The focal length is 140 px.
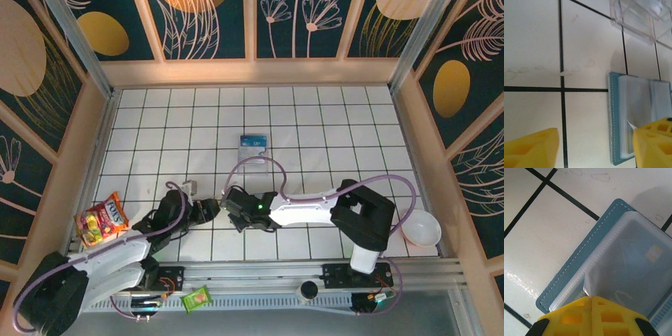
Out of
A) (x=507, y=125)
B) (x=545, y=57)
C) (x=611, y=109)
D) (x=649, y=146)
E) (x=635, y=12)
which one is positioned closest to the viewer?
(x=649, y=146)

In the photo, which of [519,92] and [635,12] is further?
[635,12]

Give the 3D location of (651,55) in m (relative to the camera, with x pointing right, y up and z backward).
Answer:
(0.114, 0.052, -0.244)

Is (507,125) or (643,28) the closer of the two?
(507,125)

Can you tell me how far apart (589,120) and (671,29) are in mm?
328

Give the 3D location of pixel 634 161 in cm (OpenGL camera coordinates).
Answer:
(5.8, -9.8, -17.0)

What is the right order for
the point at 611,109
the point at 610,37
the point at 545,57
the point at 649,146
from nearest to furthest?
1. the point at 649,146
2. the point at 545,57
3. the point at 611,109
4. the point at 610,37

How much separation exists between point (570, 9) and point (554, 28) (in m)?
0.034

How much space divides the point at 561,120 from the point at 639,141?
0.221ft

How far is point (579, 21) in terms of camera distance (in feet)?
0.505

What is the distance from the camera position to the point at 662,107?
22.0 centimetres

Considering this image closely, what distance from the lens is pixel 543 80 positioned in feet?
0.388

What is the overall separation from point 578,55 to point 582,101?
47mm

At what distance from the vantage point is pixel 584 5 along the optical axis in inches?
6.42

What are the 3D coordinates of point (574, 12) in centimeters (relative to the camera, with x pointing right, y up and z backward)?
(-1.5, 7.8, -15.1)

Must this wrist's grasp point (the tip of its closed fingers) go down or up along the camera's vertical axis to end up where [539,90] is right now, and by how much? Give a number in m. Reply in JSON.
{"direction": "up", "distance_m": 0.029}

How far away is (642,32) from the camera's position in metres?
0.232

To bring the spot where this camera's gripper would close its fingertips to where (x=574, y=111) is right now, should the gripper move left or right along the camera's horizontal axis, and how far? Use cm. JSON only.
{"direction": "left", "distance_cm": 1.8}

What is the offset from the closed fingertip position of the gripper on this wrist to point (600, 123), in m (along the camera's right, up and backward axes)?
(0.008, -0.008, -0.055)

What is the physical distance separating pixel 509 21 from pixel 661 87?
230mm

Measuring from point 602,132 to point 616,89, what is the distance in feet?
0.170

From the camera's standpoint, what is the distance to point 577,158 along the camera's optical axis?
12.6 centimetres

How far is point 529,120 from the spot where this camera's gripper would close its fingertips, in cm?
5.2

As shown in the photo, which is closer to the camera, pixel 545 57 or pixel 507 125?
pixel 507 125

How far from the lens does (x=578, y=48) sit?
0.147 meters

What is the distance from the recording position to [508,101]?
101 mm

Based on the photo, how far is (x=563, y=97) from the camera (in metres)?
0.127
